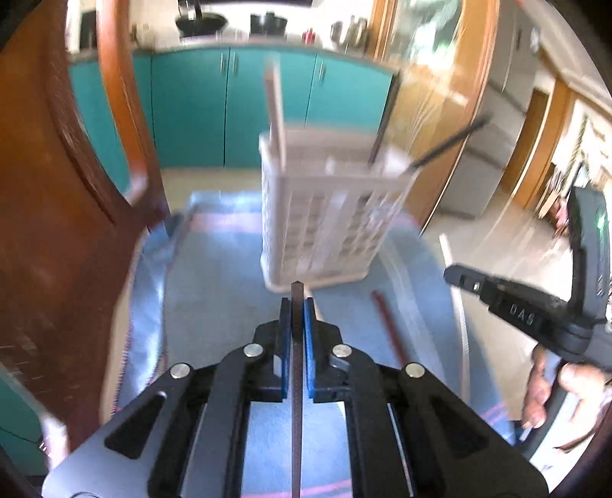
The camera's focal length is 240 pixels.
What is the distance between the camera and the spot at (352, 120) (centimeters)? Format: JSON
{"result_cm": 109.5}
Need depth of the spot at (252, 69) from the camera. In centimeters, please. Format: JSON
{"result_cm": 87.1}
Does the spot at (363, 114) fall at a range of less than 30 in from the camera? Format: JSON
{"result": false}
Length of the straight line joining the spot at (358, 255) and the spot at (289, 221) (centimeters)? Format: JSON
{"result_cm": 10.3}
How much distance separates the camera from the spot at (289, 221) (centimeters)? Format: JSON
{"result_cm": 19.6}
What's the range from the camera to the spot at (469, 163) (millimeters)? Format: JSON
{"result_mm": 1098}
